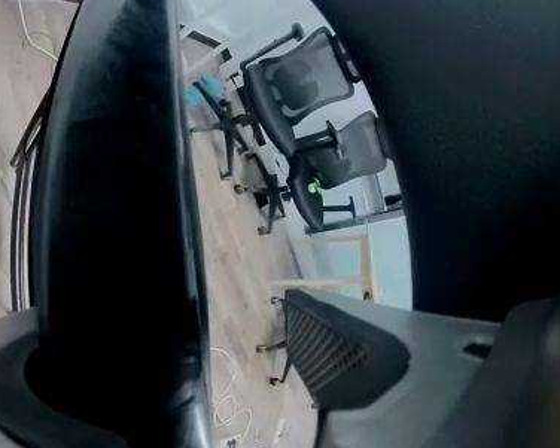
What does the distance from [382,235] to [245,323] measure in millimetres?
1732

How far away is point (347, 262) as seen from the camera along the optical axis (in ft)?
9.368

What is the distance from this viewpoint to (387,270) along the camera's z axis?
8.546 ft

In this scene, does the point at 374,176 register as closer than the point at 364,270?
No

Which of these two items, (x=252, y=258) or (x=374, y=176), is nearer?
(x=252, y=258)

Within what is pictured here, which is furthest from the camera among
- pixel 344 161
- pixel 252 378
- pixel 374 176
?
pixel 374 176

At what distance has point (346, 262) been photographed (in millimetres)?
2860

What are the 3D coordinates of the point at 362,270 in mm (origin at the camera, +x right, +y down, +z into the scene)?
(592, 330, 1668)

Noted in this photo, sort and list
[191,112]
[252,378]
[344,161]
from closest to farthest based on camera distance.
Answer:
[191,112] → [252,378] → [344,161]

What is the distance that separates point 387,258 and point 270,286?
4.742 feet

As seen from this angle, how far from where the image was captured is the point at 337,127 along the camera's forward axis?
185.7 cm

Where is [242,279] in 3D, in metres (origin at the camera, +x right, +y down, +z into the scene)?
(-0.238, 0.368, 1.478)

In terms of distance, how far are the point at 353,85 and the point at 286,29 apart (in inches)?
27.73

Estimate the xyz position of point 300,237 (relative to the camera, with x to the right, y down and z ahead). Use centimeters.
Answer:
(22.1, 14.7, 255.7)

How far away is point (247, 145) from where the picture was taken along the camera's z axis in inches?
66.92

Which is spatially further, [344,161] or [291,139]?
[344,161]

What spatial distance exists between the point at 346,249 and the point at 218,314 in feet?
6.354

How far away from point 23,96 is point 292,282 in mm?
1901

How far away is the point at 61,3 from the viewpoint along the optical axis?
372 millimetres

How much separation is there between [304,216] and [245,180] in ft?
1.700

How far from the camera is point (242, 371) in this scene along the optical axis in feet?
4.471

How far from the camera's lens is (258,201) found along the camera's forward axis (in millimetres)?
1878

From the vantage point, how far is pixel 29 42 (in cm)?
29.9
